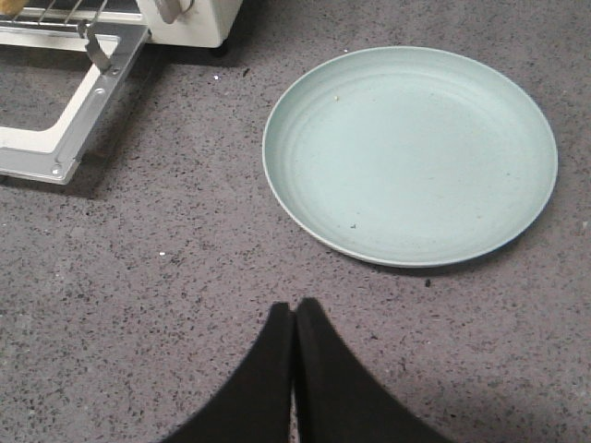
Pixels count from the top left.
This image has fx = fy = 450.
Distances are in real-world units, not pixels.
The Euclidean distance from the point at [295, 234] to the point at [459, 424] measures 6.0 in.
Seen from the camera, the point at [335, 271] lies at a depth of 11.8 in.
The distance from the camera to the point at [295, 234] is 12.6 in.
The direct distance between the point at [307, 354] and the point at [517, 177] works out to 11.3 in.
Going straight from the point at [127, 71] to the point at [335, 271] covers 9.5 in.
